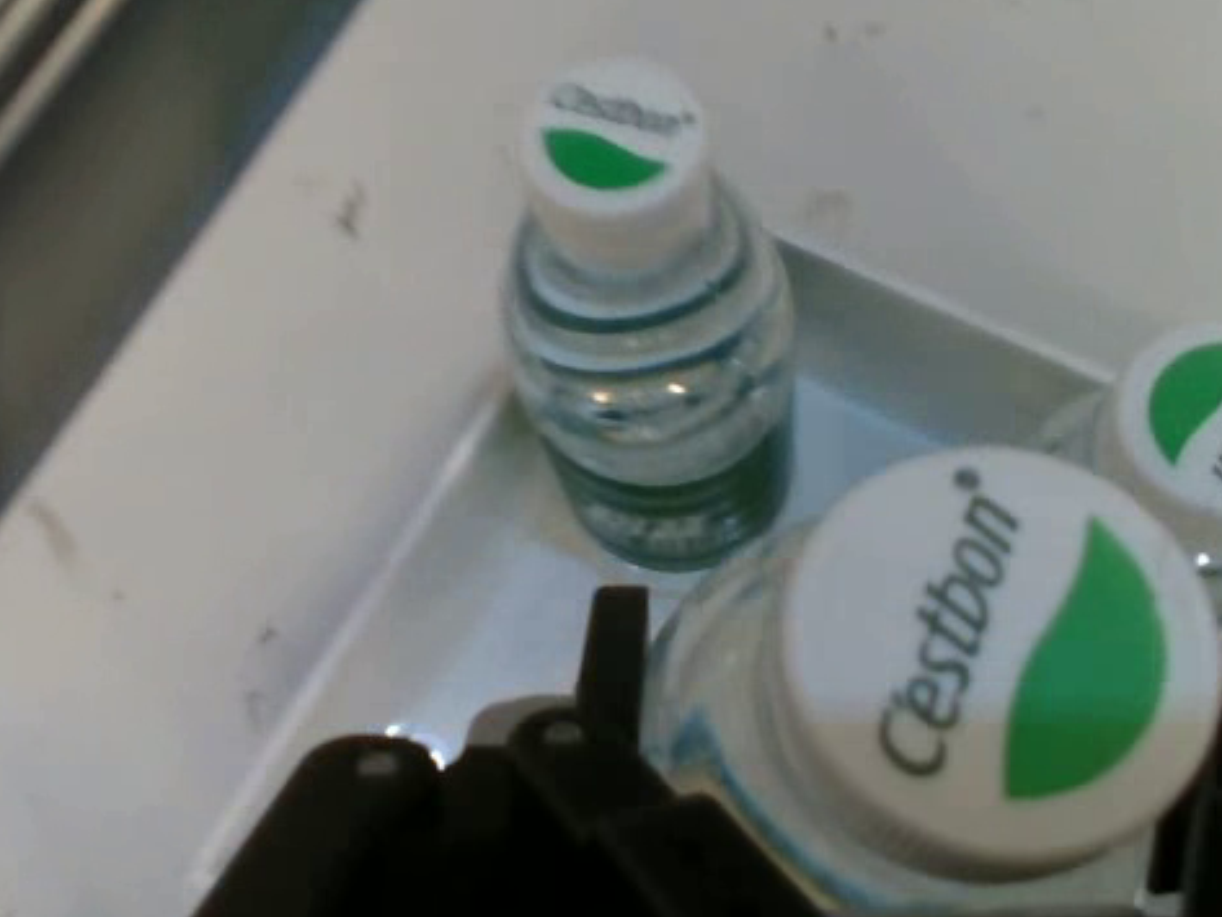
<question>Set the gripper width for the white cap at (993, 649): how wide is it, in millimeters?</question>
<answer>Best guess: 37 millimeters.</answer>
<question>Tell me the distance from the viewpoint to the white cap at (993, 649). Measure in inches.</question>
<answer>Roughly 5.3 inches.</answer>
